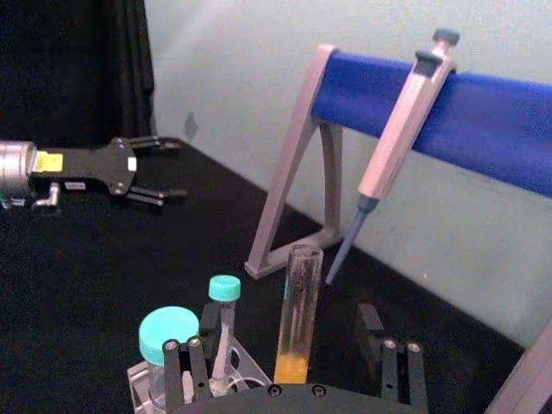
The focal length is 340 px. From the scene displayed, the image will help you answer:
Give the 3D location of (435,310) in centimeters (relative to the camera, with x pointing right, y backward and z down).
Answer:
(19.6, -41.2, 12.6)

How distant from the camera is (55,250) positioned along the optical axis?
1.432 feet

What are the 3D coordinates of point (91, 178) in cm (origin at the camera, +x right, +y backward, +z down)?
(-18.7, -34.6, -2.9)

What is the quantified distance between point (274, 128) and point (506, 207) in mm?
376

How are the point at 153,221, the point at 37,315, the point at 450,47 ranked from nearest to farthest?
the point at 450,47, the point at 37,315, the point at 153,221

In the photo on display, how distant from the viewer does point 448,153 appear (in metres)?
0.27

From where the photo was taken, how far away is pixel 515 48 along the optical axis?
1.045 feet

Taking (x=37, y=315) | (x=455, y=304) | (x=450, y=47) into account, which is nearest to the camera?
(x=450, y=47)

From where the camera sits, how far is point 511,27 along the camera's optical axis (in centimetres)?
31.8

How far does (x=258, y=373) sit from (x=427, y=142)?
0.22 m

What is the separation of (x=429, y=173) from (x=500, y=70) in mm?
130

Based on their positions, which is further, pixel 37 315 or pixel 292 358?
pixel 37 315

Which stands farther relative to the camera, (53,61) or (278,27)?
(53,61)

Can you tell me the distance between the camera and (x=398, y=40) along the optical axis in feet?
1.32

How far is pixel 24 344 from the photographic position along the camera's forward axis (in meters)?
0.31

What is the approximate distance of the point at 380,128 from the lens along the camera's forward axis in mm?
307

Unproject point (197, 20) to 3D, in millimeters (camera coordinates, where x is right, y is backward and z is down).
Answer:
(-157, -693, -385)

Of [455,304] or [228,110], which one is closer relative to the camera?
[455,304]

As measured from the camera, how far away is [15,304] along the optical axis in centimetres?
35.4

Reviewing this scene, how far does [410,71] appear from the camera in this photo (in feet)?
0.94

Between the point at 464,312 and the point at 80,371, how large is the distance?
42.0cm

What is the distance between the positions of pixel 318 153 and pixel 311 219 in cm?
11.2

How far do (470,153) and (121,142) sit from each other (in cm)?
35.1
